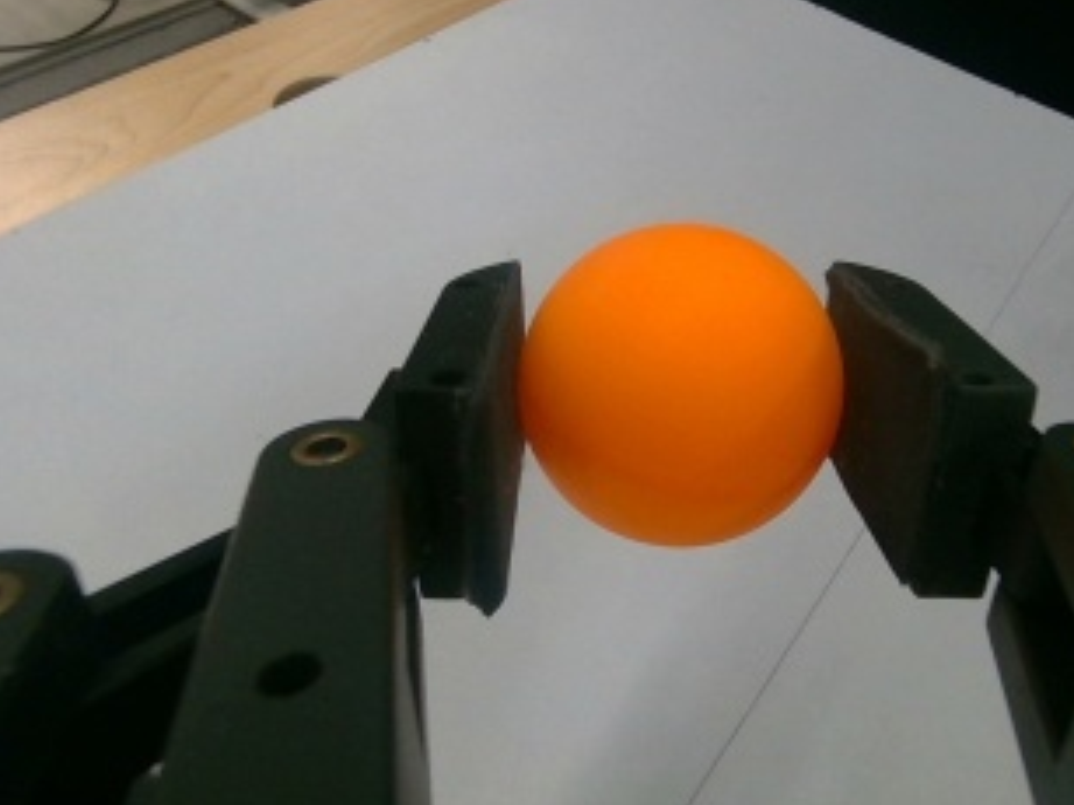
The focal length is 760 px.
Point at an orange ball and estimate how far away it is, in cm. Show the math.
Position in the image: (680, 372)
Endpoints: (680, 225), (680, 544)
Apparent size = 544 − 225 = 319 px
Physical size ≈ 4.4 cm
Depth = focal length × physical size ÷ apparent size = 760 × 4.4 ÷ 319 = 10.5 cm
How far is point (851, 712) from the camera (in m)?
0.199
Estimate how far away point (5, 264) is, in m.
0.262
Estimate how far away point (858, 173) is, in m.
0.352
